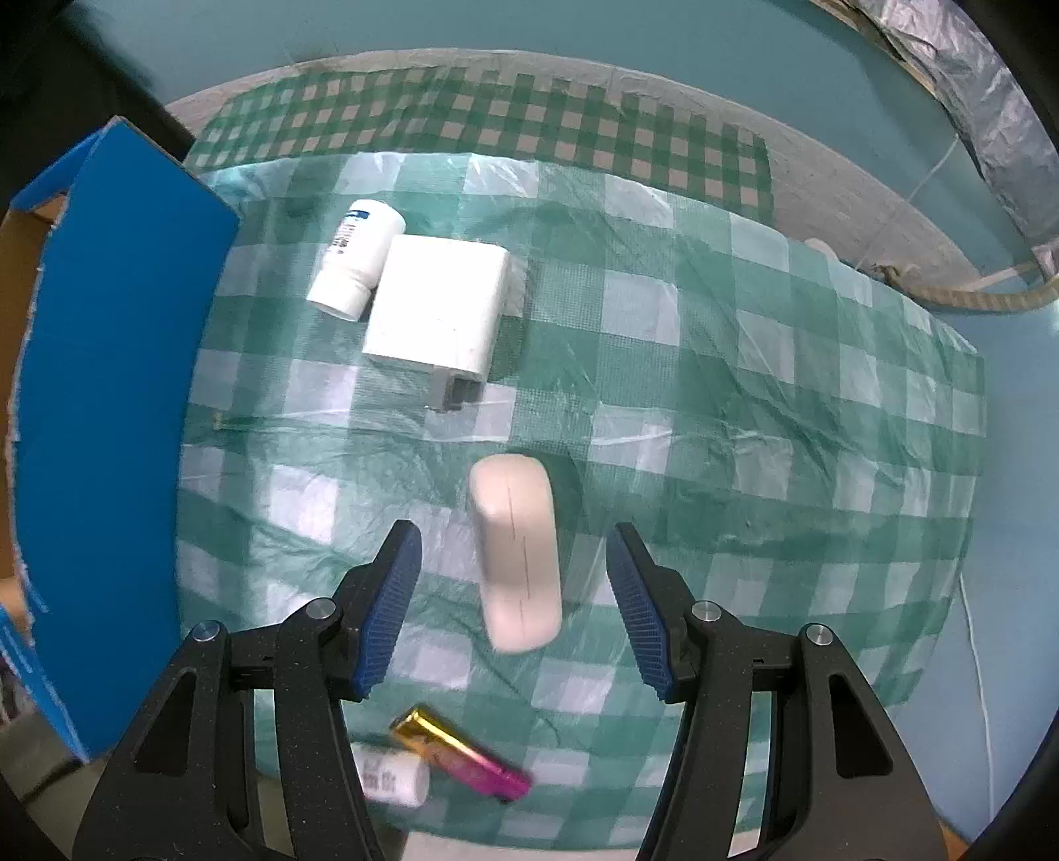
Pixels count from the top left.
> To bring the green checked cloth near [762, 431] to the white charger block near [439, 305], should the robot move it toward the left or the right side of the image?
left
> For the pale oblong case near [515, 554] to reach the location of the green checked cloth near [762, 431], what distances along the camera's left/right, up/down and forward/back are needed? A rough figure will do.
right by 112 mm, up by 39 mm and forward by 32 mm
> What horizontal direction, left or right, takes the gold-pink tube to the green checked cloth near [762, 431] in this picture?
right
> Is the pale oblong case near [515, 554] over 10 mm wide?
yes
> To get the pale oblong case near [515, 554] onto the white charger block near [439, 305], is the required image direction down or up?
up
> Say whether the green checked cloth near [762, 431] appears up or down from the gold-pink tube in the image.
up
